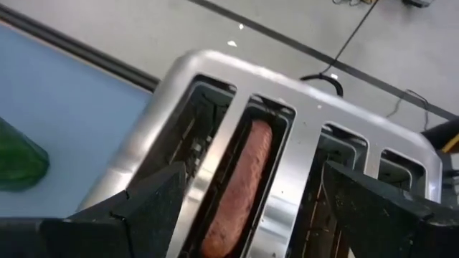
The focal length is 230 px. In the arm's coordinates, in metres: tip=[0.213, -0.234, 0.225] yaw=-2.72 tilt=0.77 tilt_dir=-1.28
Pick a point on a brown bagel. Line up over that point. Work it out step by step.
Brown bagel: at (242, 182)
Going straight down, the gripper lands at: (239, 184)
Offset right in the picture ≈ 0.003 m
Offset up in the picture ≈ 0.001 m
Picture right, in the arm's axes = (cos(yaw), sin(yaw)) = (cos(-2.72), sin(-2.72)) = (-0.912, -0.409)
Picture up, in the arm's axes = (-sin(yaw), cos(yaw)) = (0.409, -0.912)
Move = offset right · picture right + offset up · picture up = 0.003 · (-0.912, -0.409) + 0.001 · (0.409, -0.912) = (-0.002, -0.002) m
New position = tip + move = (0.213, -0.234) + (-0.002, -0.002) = (0.211, -0.236) m
Length of the move = √((-0.002)² + (-0.002)²) = 0.003 m
Lined up to begin with (within 0.02 m)? 0.003 < 0.02, so yes
